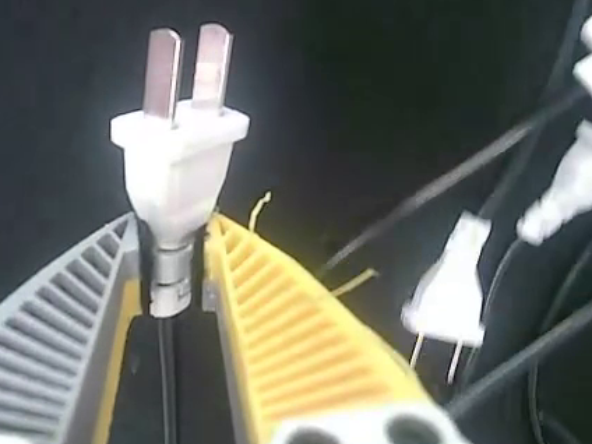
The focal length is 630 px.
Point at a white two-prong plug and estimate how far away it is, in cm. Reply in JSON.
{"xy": [176, 144], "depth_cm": 11.7}
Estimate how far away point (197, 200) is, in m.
0.126
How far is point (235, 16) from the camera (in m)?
0.177
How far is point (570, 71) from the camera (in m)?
0.176
